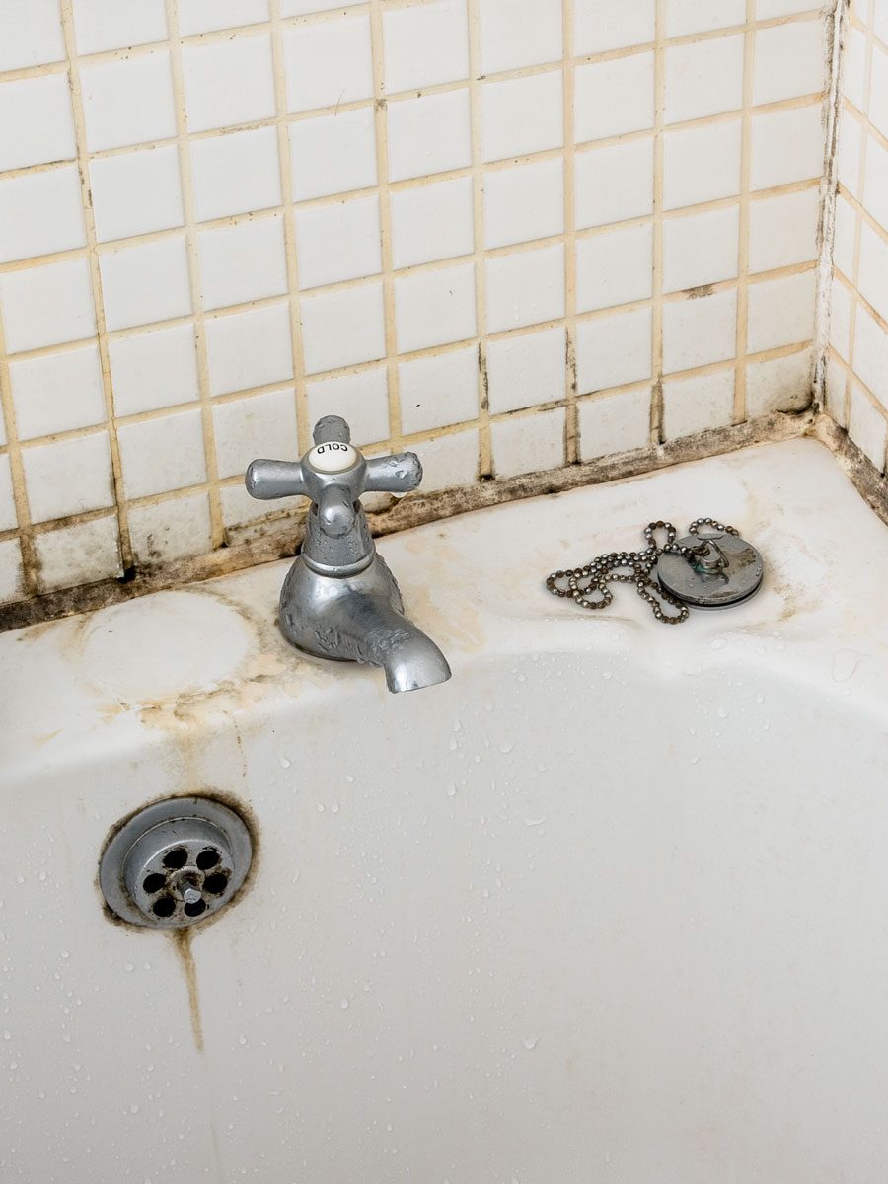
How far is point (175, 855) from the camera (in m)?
1.14
